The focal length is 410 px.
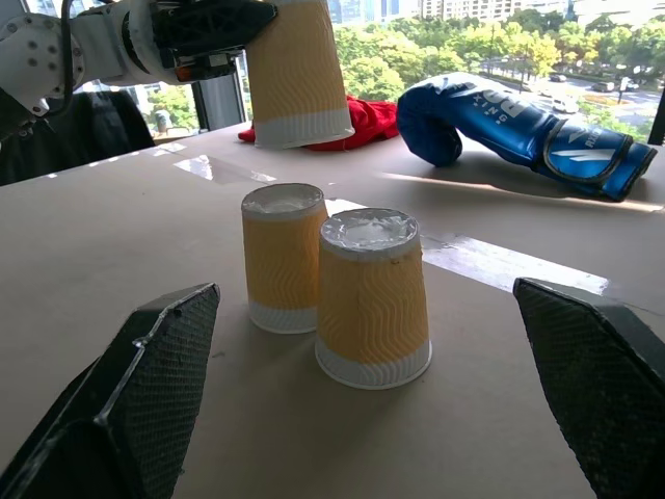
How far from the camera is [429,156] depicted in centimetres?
51.3

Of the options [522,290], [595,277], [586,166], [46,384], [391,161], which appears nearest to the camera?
[522,290]

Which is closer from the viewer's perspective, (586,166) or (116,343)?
(116,343)

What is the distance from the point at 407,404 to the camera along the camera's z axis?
0.713 feet

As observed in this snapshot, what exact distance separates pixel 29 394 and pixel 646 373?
301 millimetres

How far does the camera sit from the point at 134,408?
0.063m

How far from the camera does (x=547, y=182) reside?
0.451 meters

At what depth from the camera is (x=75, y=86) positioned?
32.0 cm

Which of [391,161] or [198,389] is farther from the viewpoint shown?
[391,161]

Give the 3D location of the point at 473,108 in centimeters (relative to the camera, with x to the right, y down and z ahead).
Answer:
(16.2, -15.5, 44.7)

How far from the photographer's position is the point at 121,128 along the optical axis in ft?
3.362

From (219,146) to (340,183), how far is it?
312 millimetres

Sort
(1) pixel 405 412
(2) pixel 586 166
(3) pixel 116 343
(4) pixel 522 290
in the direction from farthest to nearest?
(2) pixel 586 166, (1) pixel 405 412, (4) pixel 522 290, (3) pixel 116 343

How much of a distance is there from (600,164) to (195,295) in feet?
1.420

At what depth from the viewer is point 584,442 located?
0.244 ft

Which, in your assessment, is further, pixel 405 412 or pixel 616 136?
pixel 616 136

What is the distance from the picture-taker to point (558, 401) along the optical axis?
0.082 metres

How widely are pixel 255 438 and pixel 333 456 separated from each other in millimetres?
41

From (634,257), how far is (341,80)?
0.846 ft

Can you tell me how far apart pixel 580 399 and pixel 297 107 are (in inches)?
9.13

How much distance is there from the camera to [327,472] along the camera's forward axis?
0.189 m

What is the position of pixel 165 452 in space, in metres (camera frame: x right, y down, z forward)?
(-0.027, 0.034, 0.071)

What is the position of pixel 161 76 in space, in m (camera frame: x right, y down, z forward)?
(-0.118, -0.127, 0.299)
